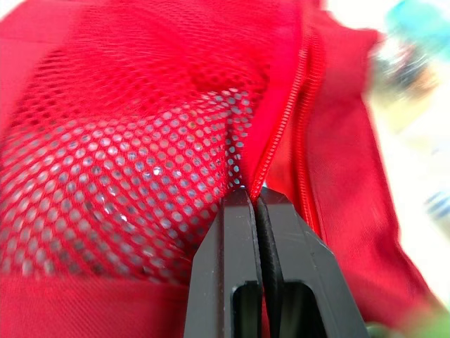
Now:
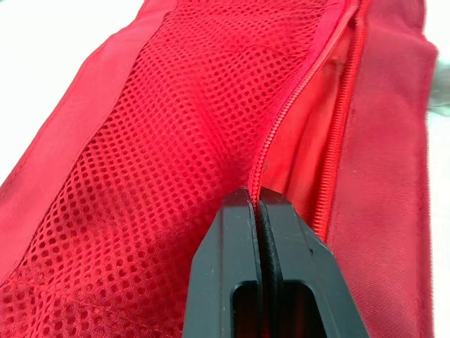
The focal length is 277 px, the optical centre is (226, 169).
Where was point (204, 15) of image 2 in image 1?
out of view
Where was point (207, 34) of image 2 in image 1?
out of view
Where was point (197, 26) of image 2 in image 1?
out of view
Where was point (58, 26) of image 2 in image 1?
out of view
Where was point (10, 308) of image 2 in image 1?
out of view
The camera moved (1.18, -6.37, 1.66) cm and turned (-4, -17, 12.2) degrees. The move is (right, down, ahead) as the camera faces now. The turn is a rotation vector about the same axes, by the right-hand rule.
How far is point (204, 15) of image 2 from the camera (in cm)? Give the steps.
In image 1: out of view, so can't triangulate
Estimated depth ~ 16.3 cm
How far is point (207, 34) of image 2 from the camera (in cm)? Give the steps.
In image 1: out of view, so can't triangulate
Estimated depth ~ 15.0 cm
